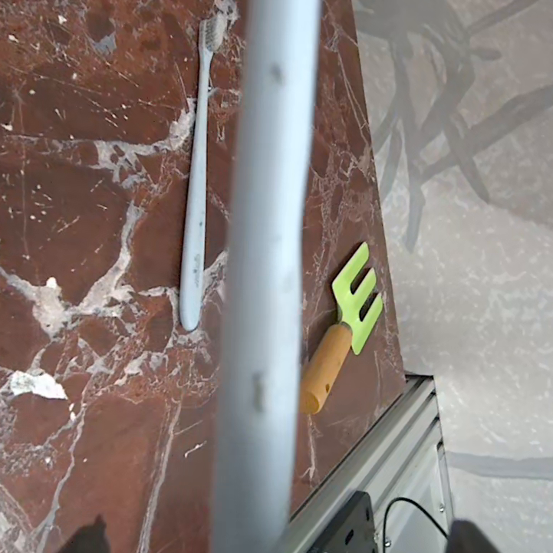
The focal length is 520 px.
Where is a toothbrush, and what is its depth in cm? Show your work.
Pixel: (214, 27)
Edge pixels: (186, 330), (213, 16)
Span in the image = √((213 - 186)² + (330 - 16)²) = 315 px
Actual span ≈ 18.5 cm
Depth = focal length × actual span / span in the image = 520 × 18.5 / 315 = 30.5 cm
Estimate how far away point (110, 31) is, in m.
0.274
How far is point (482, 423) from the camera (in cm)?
61.0
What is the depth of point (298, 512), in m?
0.378
